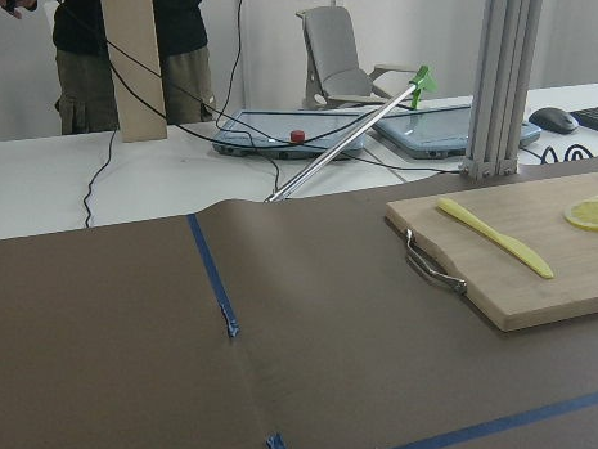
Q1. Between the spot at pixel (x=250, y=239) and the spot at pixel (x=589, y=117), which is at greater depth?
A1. spot at pixel (x=589, y=117)

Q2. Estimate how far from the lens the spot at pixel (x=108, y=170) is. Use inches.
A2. 43.6

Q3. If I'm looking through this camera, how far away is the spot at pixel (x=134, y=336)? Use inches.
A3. 19.6

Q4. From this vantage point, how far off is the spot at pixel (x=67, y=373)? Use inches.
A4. 18.0

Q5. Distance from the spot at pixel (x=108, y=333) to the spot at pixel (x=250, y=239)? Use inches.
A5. 7.6

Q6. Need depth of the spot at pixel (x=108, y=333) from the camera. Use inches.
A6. 19.7

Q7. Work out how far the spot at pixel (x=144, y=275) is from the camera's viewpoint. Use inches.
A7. 22.9

